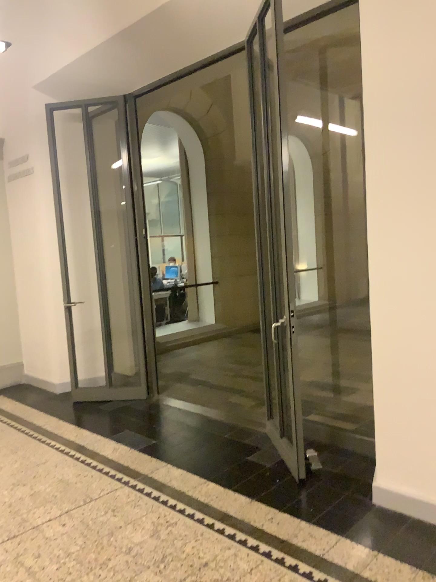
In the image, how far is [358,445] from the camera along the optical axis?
3508 millimetres

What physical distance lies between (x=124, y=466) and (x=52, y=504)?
0.60 meters

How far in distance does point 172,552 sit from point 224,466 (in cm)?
96

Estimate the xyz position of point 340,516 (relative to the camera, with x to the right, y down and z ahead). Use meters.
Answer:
(0.68, 1.28, 2.67)

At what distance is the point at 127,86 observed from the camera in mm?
4797

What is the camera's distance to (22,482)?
330cm

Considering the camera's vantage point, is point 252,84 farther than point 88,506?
Yes

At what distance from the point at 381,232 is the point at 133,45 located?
2945 millimetres

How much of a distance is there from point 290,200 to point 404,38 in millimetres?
1026

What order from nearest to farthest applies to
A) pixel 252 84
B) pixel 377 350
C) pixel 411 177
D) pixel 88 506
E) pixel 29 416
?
pixel 411 177
pixel 377 350
pixel 88 506
pixel 252 84
pixel 29 416

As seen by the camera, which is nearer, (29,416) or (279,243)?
(279,243)

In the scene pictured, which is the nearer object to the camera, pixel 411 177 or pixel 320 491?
pixel 411 177

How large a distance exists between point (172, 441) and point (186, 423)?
379mm

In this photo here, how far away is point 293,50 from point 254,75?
0.58 metres

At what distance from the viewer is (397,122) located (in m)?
2.52

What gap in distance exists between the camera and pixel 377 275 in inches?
105

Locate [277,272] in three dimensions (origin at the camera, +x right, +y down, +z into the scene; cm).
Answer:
(38, -7, 306)

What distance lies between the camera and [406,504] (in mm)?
2658

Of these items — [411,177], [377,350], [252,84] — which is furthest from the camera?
[252,84]

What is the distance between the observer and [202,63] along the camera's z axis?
416cm

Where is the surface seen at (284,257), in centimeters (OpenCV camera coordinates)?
(42, -17, 302)

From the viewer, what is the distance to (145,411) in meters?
4.57

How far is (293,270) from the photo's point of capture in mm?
3078
